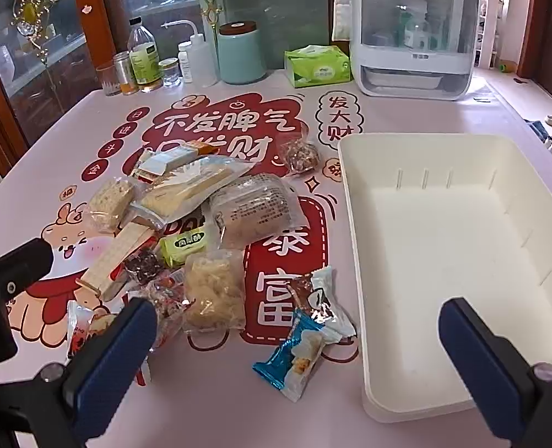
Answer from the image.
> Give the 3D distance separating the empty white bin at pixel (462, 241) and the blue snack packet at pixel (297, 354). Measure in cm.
approximately 24.5 centimeters
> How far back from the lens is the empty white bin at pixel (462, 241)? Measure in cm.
approximately 36.8 centimeters
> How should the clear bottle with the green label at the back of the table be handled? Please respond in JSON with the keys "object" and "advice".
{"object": "clear bottle with green label", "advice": "Grasp it firmly around the body and keep it upright, taking care not to knock over the neighbouring items."}
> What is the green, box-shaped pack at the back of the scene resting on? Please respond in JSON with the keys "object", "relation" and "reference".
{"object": "green box-shaped pack", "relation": "on", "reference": "table"}
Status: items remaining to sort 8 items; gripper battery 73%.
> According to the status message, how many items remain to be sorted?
There are 8 items remaining to be sorted.
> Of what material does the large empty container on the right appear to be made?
Rigid plastic
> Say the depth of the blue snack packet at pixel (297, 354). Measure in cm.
approximately 27.9 centimeters
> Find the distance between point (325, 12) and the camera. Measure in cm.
approximately 69.7 centimeters
